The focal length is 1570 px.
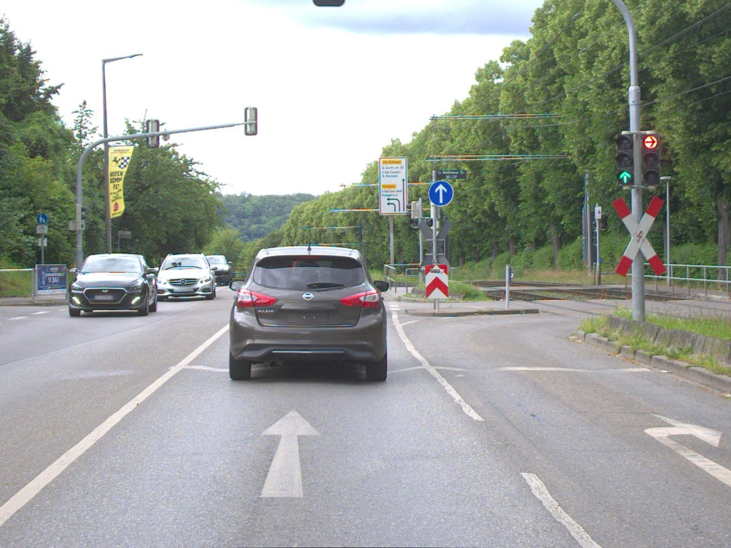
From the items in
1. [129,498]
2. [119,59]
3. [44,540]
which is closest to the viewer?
[44,540]

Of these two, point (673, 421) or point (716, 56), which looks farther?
point (716, 56)

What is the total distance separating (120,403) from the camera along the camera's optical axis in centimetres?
1514

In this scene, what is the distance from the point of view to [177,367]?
19.7 metres

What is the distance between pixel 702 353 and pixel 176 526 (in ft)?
41.0

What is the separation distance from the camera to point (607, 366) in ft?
66.0

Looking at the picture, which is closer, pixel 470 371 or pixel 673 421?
pixel 673 421

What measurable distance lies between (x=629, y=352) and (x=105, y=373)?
303 inches

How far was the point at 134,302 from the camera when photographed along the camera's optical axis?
35761mm

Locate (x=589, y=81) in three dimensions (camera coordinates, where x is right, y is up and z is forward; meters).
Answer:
(9.97, 8.50, 69.70)

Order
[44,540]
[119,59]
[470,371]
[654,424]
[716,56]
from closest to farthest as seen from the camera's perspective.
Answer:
[44,540] < [654,424] < [470,371] < [716,56] < [119,59]

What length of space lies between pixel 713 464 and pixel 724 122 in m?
45.1

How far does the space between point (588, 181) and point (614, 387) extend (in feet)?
200

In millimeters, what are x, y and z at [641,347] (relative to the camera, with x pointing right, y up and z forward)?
(3876, -1029, 22092)

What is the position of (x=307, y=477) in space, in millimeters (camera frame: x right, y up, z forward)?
(-374, -1315, 10150)

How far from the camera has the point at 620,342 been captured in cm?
2333

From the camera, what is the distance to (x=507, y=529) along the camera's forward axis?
8.38 metres

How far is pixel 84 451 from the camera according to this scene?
11486 millimetres

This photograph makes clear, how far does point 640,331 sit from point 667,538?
15.9 m

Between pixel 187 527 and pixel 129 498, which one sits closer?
pixel 187 527

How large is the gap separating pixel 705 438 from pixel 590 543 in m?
4.93

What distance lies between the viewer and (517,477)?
33.5 feet

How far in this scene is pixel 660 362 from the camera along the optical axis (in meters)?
20.5
